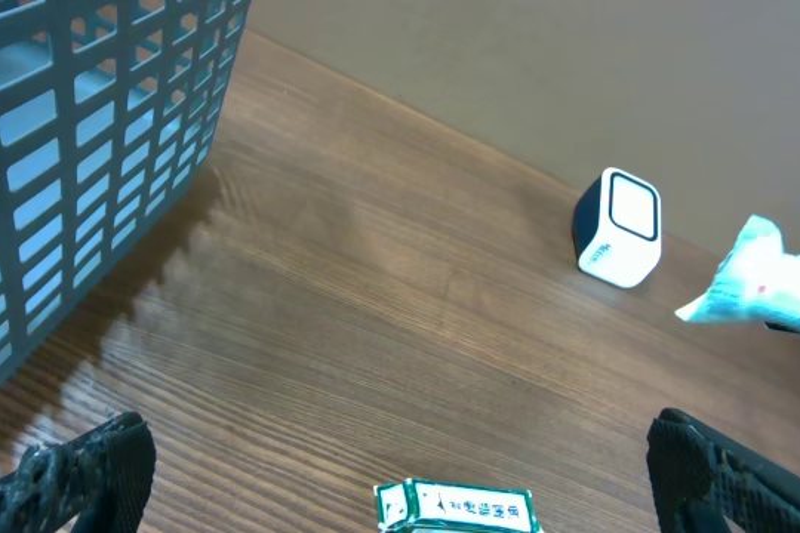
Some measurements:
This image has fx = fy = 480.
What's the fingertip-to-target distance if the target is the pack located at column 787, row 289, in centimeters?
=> 29.7 centimeters
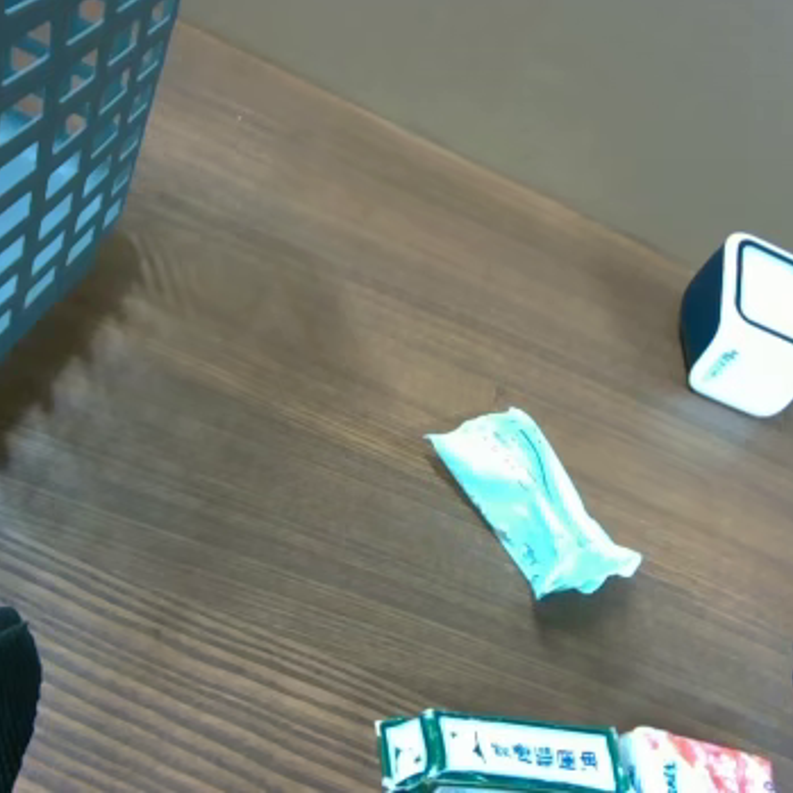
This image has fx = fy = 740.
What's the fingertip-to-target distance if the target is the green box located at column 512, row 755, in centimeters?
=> 24.8 centimeters
